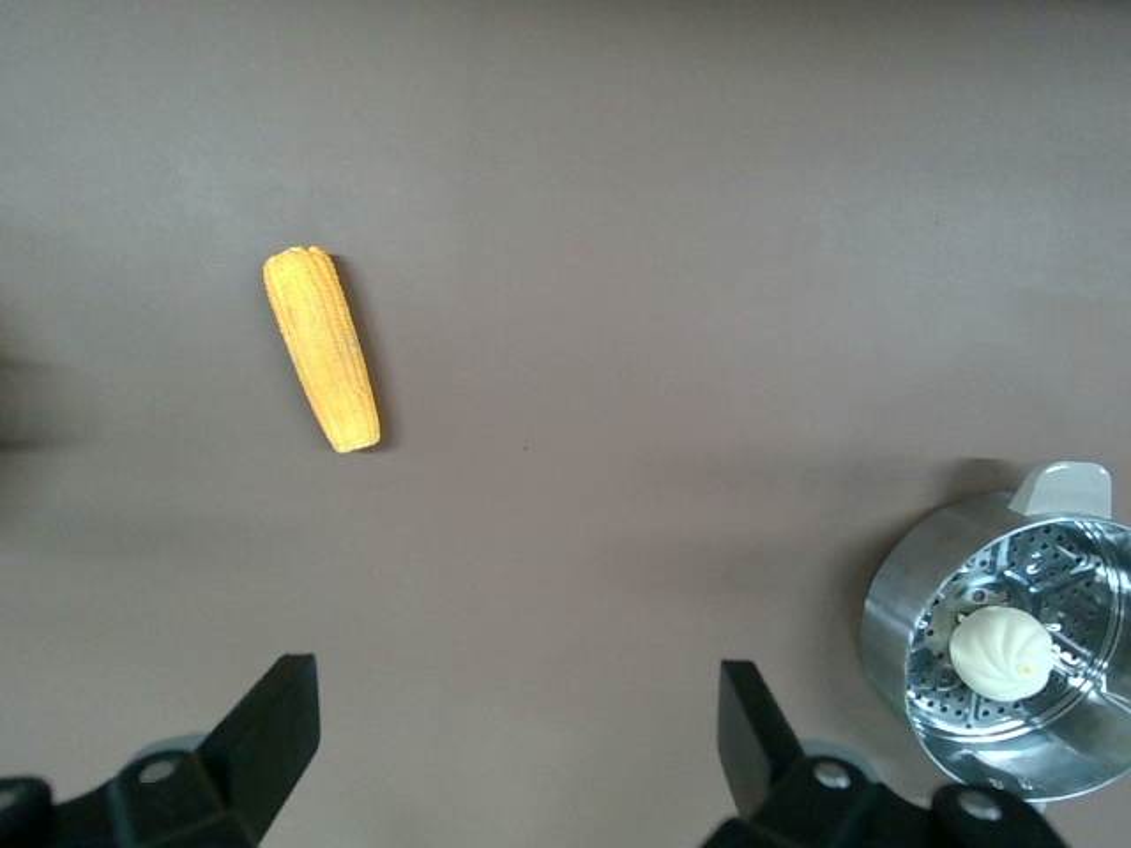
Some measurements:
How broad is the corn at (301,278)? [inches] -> Just about 1.9 inches.
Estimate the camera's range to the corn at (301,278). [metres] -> Somewhere near 0.488 metres.
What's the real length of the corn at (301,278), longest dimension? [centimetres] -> around 15.1 centimetres
